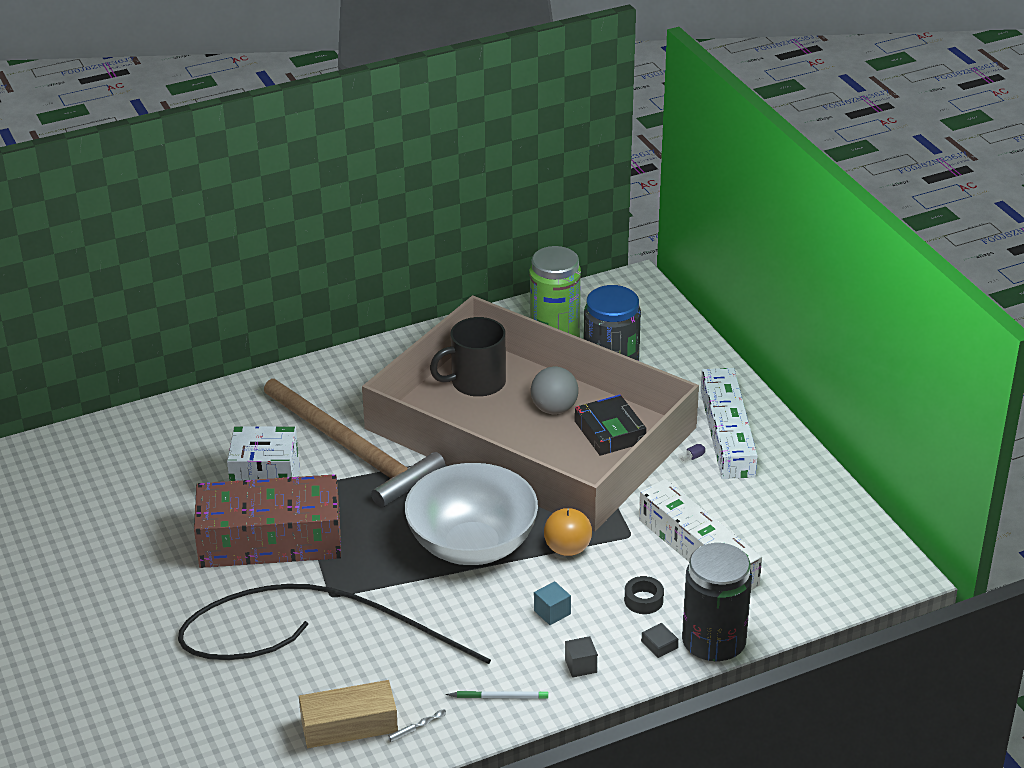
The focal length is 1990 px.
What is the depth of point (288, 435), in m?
2.642
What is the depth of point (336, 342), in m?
3.041
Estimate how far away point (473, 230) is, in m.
3.034
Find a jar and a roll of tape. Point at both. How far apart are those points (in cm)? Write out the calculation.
Jar: at (556, 289), depth ≈ 282.1 cm
Roll of tape: at (643, 603), depth ≈ 246.5 cm
Offset in the image plane ≈ 41.7 cm
Depth offset = 282.1 − 246.5 = 35.6 cm
Straight-line distance = √(offset in the image plane² + depth offset²) = √(41.7² + 35.6²) = 54.8 cm
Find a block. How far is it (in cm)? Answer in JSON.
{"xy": [659, 640], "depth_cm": 241.5}
